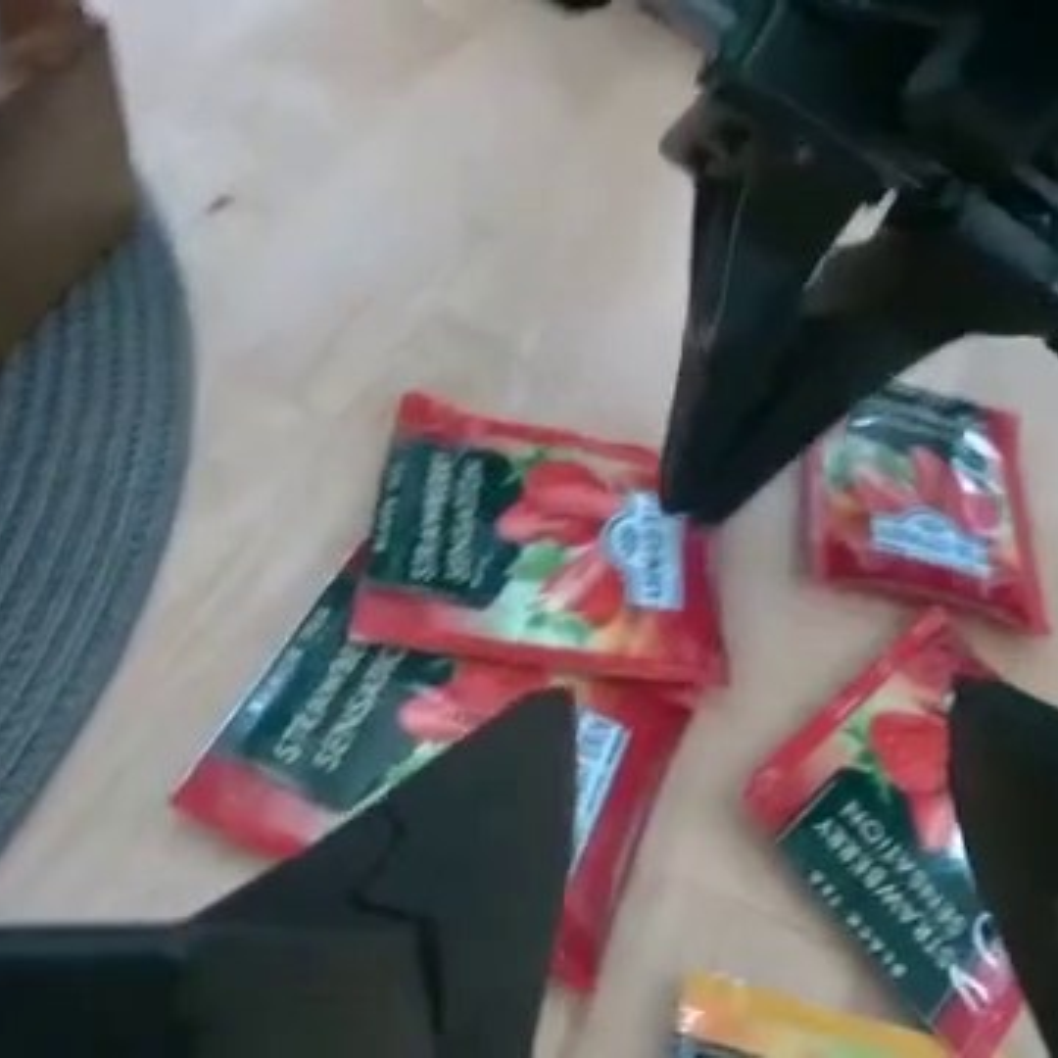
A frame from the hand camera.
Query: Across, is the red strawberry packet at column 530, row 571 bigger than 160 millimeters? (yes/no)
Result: no
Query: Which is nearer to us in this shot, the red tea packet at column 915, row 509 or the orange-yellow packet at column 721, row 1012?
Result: The closer one is the orange-yellow packet.
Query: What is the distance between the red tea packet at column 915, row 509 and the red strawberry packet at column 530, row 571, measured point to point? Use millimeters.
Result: approx 102 millimeters
